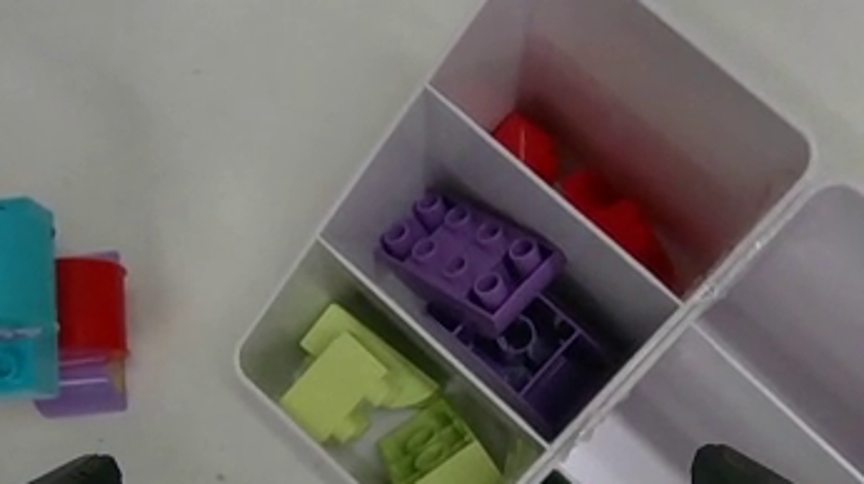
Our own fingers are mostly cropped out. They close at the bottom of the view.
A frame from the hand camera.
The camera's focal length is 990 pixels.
State whether the red brick @ (91, 303) appears left or right of the gripper. Reply in plain English.
Confirmed: left.
How far in the gripper's pointing direction does the red brick @ (91, 303) lie beyond the fingertips? Use cm. No need to be exact. Reply in plain English.
Approximately 14 centimetres.
